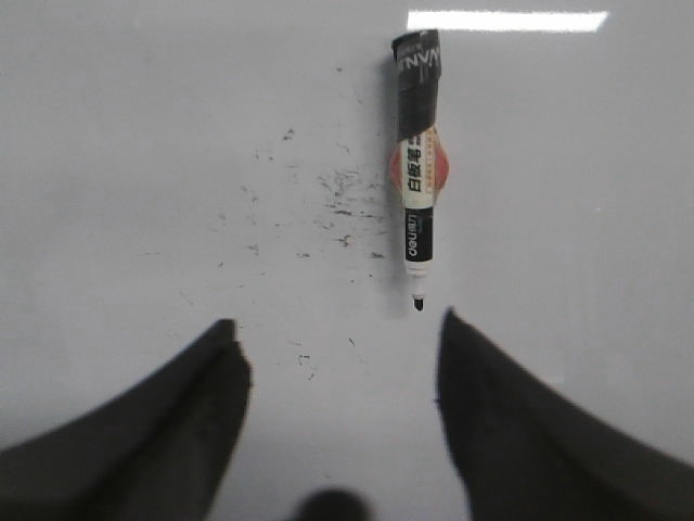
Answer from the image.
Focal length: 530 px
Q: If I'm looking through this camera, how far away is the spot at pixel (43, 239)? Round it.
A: 30 cm.
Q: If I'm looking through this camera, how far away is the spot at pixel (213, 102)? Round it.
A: 27 cm.
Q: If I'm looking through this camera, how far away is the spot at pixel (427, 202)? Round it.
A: 25 cm.
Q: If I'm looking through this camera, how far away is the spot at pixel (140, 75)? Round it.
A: 27 cm.
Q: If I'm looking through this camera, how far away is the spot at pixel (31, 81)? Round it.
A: 27 cm.
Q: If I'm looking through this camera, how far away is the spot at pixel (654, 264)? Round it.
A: 29 cm.
